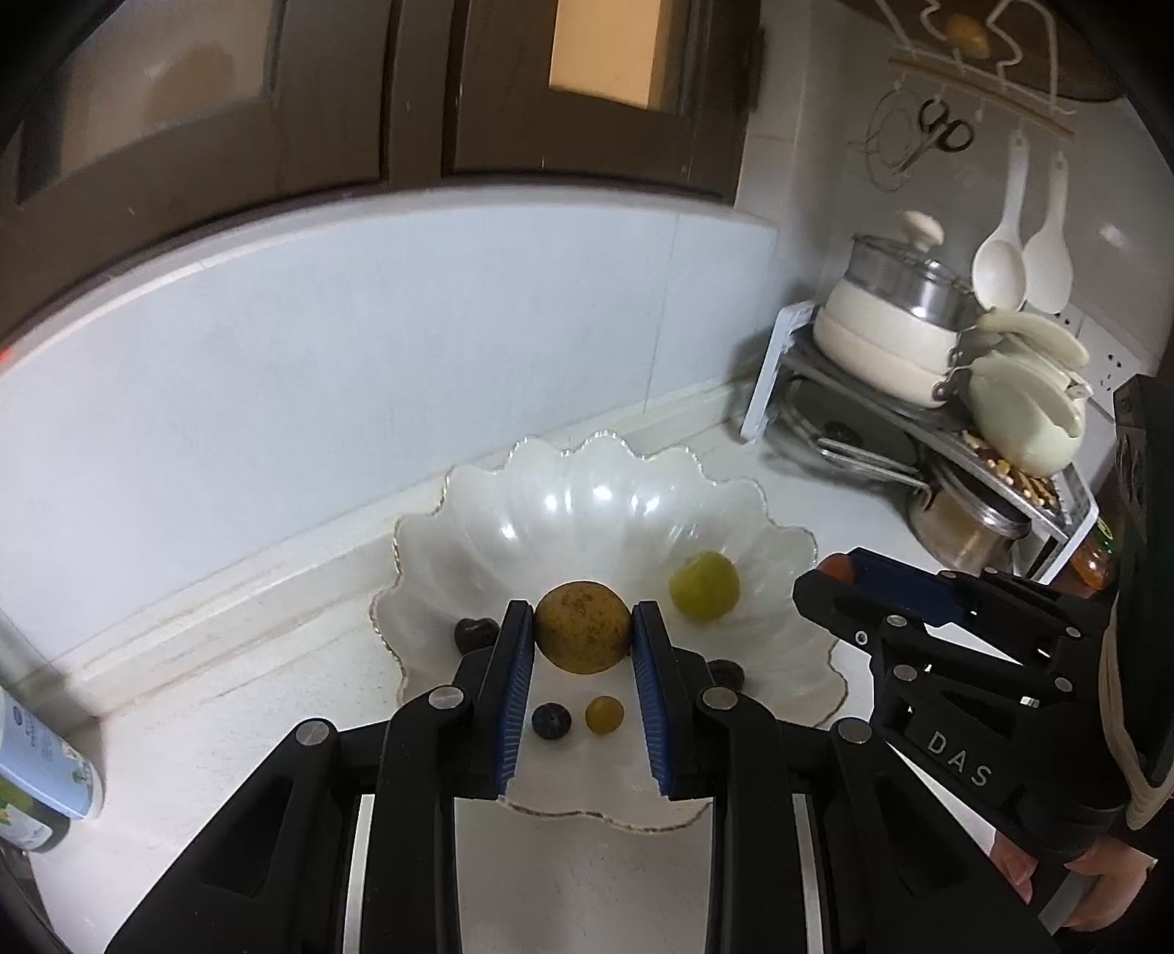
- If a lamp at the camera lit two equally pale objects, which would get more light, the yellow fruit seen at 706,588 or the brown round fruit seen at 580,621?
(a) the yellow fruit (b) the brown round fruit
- b
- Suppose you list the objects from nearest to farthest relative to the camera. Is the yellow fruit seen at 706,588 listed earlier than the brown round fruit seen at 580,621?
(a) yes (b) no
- b
